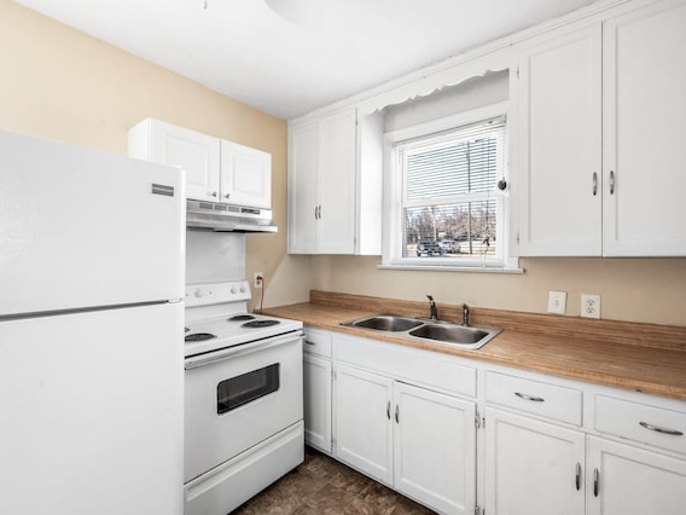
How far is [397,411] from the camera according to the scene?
1.85 meters

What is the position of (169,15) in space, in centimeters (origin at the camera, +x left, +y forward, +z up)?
(86, 169, 120)

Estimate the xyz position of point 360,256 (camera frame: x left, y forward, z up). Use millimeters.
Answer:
(-147, 2850, 5)

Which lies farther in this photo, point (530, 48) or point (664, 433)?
point (530, 48)

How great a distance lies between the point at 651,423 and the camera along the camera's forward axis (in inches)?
46.8

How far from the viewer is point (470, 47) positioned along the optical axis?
1929 mm

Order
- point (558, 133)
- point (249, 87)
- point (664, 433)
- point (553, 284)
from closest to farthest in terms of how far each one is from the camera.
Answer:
point (664, 433) → point (558, 133) → point (553, 284) → point (249, 87)

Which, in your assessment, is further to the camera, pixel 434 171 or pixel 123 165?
pixel 434 171

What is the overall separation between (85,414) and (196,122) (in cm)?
192

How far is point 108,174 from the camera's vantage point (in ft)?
3.53

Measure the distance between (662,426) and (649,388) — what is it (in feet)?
0.44

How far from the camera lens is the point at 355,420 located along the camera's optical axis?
2042 millimetres

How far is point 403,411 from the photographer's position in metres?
1.83

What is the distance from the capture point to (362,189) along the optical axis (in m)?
2.47

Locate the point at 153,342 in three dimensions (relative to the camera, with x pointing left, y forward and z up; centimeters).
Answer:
(65, 117, -29)

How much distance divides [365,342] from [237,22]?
1.83m

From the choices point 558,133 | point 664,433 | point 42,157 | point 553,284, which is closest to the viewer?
point 42,157

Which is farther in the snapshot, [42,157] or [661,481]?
[661,481]

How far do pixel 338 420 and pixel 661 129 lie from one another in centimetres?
218

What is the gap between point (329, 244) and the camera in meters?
2.63

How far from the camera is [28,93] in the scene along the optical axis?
1666 millimetres

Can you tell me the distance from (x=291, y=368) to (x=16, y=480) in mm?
1318

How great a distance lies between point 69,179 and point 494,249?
2183 mm
